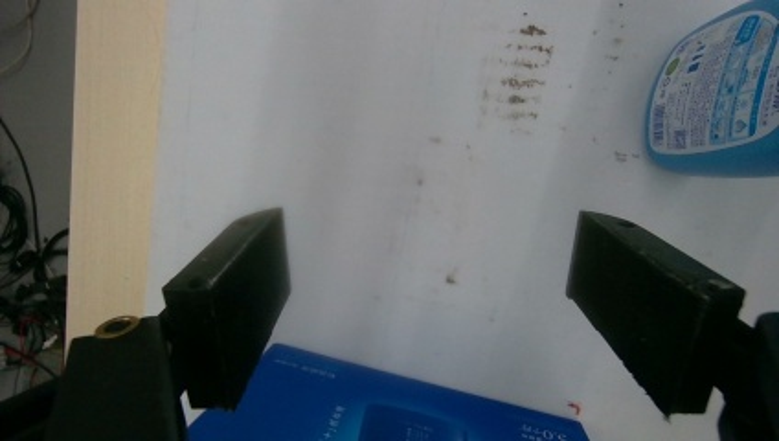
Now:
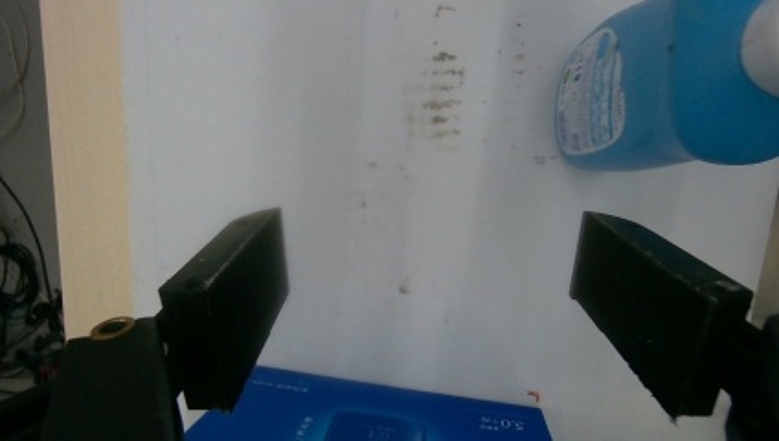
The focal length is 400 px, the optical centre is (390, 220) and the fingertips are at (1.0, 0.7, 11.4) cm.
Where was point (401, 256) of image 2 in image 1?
[453, 243]
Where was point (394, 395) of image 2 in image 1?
[428, 392]
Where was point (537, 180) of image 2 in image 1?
[614, 179]
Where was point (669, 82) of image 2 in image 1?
out of view
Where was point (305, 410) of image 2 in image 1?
[335, 398]
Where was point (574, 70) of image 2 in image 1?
[686, 60]
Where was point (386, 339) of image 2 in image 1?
[425, 330]
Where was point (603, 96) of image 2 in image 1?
[745, 86]
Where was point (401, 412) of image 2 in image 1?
[439, 411]
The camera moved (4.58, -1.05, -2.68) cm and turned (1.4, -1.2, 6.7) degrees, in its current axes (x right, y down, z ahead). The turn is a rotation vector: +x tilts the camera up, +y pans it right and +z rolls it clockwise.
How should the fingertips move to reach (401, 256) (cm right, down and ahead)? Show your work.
In image 1: (453, 243)
Lens distortion: small
With the camera's turn undone = (453, 243) rotated by (-1.4, 1.2, -6.7) degrees = (465, 245)
Shift in x = 465 − 401 = 64 px
Pixels from centre = 465 − 390 = 75 px
Depth = (focal length × move right − pixels from centre × move ahead) ÷ shift = (400 × 4.58 − 75 × (-2.68)) ÷ 64 = (1832 − (-201)) ÷ 64 = 2033 ÷ 64 = 31.8 cm
Right of the camera = (x − centre x) × depth ÷ focal length = (401 − 390) × 31.8 ÷ 400 = 0.9 cm
Down from the camera = (y − centre y) × depth ÷ focal length = (256 − 220) × 31.8 ÷ 400 = 2.9 cm
Offset = (right, down, depth) − fingertips = (0.9, 2.9, 31.8) − (1.0, 0.7, 11.4) = (-0.1, 2.2, 20.4) cm
Between the fingers? no
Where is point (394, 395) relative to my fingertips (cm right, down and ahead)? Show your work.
In image 1: (428, 392)
Lens distortion: small
With the camera's turn undone = (428, 392) rotated by (-1.4, 1.2, -6.7) degrees = (458, 398)
Shift in x = 458 − 394 = 64 px
Pixels from centre = 458 − 390 = 68 px
Depth = (focal length × move right − pixels from centre × move ahead) ÷ shift = (400 × 4.58 − 68 × (-2.68)) ÷ 64 = (1832 − (-182.24)) ÷ 64 = 2014.24 ÷ 64 = 31.5 cm
Right of the camera = (x − centre x) × depth ÷ focal length = (394 − 390) × 31.5 ÷ 400 = 0.3 cm
Down from the camera = (y − centre y) × depth ÷ focal length = (395 − 220) × 31.5 ÷ 400 = 13.8 cm
Offset = (right, down, depth) − fingertips = (0.3, 13.8, 31.5) − (1.0, 0.7, 11.4) = (-0.7, 13.1, 20.1) cm
Between the fingers? no
